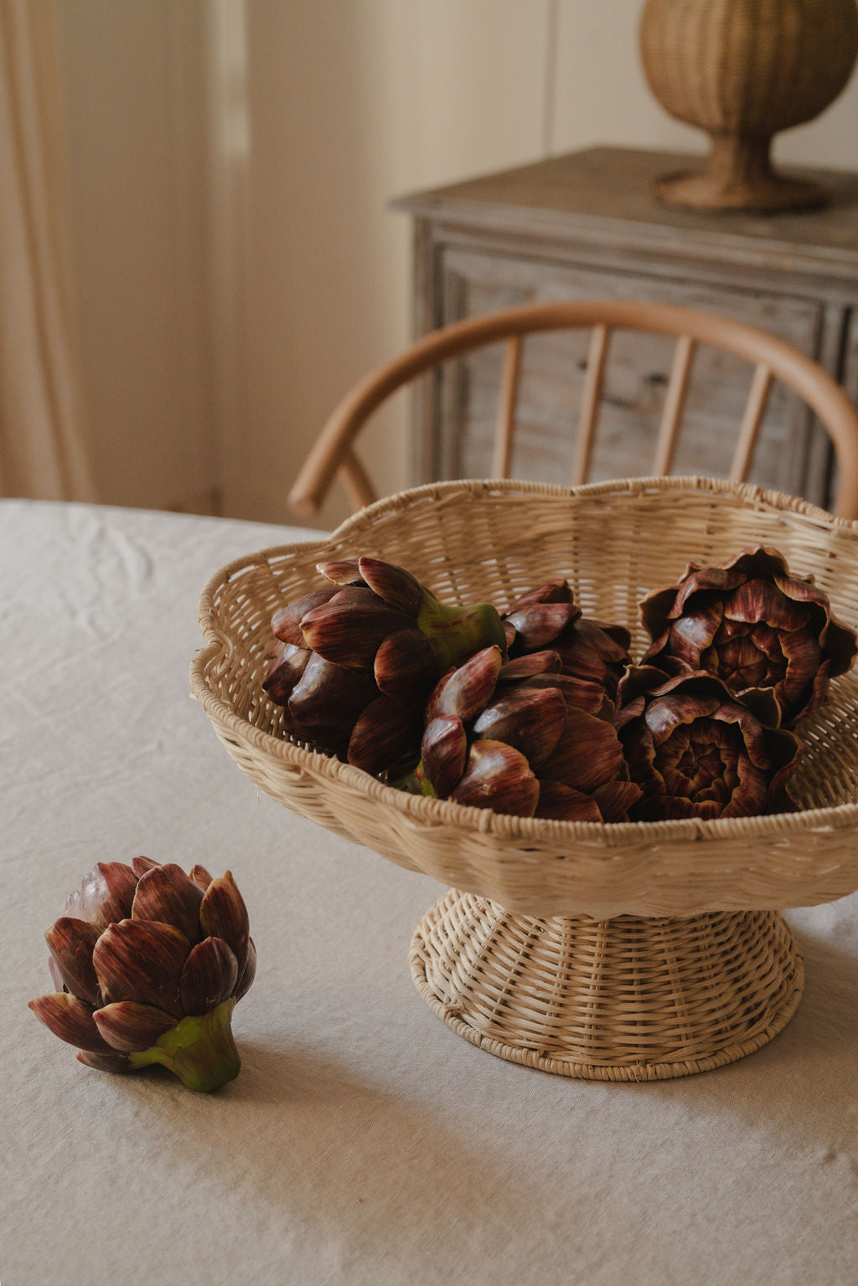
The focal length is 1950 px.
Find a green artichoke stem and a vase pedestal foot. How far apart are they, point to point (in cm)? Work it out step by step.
Green artichoke stem: pixel (197, 1050), depth ≈ 77.5 cm
Vase pedestal foot: pixel (606, 986), depth ≈ 80.7 cm
Gap in the image plane ≈ 16.6 cm
Depth gap = 80.7 - 77.5 = 3.2 cm
Total distance = √(gap in the image plane² + depth gap²) = √(16.6² + 3.2²) = 16.9 cm
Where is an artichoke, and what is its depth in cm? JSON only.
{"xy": [520, 743], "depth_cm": 74.2}
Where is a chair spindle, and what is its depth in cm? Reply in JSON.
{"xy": [591, 403], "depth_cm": 146.4}
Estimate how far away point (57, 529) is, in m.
1.30
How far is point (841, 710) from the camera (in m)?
0.91
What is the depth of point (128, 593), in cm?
120.4
